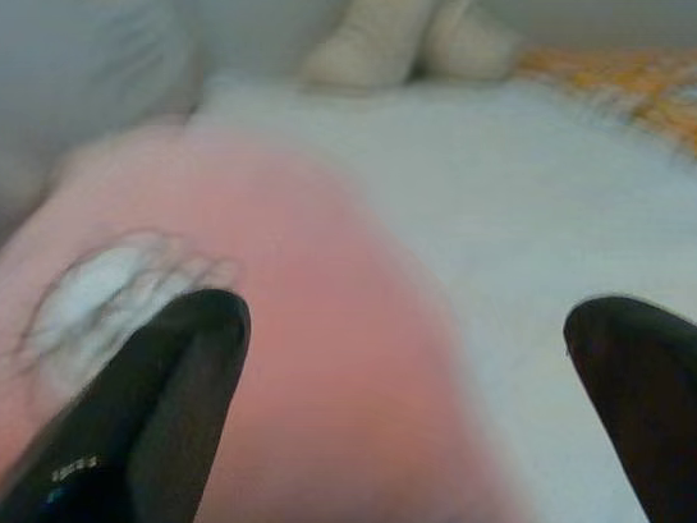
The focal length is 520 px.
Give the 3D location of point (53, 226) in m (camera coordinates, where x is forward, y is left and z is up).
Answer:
(0.300, 0.165, 0.019)

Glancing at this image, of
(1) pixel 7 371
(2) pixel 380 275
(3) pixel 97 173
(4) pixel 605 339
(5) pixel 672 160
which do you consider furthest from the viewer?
(5) pixel 672 160

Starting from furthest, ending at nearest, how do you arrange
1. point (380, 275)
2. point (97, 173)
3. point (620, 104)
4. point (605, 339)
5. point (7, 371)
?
point (620, 104)
point (97, 173)
point (380, 275)
point (7, 371)
point (605, 339)

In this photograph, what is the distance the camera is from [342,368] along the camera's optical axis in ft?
0.769

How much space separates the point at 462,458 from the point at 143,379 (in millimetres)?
202

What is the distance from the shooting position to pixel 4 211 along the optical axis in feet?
1.262

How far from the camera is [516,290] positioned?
472 millimetres

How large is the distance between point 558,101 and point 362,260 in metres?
0.882

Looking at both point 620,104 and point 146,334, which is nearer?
point 146,334

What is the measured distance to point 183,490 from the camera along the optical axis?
7.3 cm

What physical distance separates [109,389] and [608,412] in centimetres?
8.1

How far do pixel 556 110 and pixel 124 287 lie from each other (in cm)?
92.4

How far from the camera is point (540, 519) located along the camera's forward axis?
11.21 inches

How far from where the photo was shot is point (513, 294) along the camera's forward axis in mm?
467

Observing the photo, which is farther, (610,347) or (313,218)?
(313,218)

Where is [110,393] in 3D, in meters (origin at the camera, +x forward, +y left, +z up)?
(0.066, 0.030, -0.016)

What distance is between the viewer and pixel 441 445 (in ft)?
0.763

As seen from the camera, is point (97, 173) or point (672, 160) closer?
point (97, 173)

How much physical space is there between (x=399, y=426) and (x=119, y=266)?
153 mm

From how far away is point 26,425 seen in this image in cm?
20.3

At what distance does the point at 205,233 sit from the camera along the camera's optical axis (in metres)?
0.290

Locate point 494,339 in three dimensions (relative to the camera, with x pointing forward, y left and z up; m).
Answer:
(0.413, -0.116, -0.063)

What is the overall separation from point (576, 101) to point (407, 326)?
3.026ft
